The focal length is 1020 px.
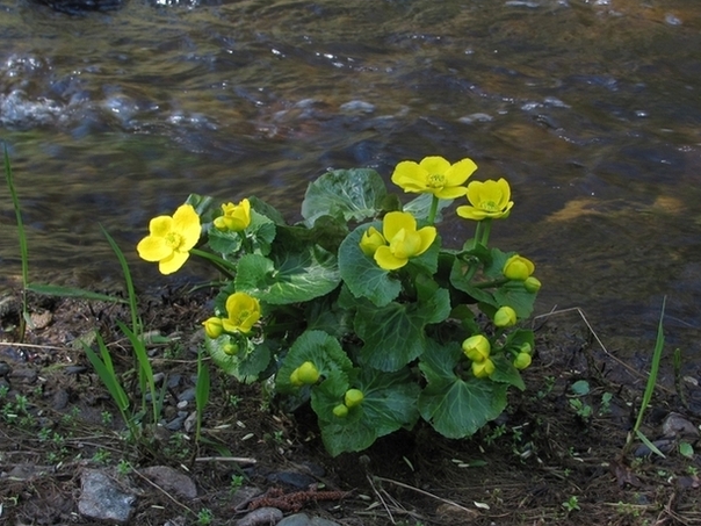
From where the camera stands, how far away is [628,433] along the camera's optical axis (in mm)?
2494

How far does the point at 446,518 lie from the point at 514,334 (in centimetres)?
42

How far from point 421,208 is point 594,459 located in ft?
2.37

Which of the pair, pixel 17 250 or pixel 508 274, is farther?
pixel 17 250

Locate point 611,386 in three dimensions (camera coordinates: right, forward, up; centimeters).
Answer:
(70, 271, -33)

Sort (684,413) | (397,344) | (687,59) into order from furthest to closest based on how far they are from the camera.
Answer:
(687,59) → (684,413) → (397,344)

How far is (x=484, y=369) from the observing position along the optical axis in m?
2.10

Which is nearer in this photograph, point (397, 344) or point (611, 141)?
point (397, 344)

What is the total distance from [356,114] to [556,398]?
2.62 metres

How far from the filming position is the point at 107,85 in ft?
17.5

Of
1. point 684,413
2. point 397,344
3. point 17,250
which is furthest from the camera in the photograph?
point 17,250

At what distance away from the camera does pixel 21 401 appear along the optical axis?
7.98 ft

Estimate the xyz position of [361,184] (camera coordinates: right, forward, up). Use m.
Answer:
(0.03, 2.41, 0.19)

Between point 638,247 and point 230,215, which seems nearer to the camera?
point 230,215

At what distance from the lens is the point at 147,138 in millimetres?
4782

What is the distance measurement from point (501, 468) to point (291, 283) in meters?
0.66

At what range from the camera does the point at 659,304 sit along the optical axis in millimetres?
3267

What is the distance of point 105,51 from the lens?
5903 mm

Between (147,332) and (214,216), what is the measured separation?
2.11ft

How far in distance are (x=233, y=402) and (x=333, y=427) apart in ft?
1.34

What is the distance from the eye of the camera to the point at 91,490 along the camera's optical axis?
2.10 metres

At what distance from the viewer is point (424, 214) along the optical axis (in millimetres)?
2436

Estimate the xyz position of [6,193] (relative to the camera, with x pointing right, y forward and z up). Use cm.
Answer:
(-137, 410, 28)
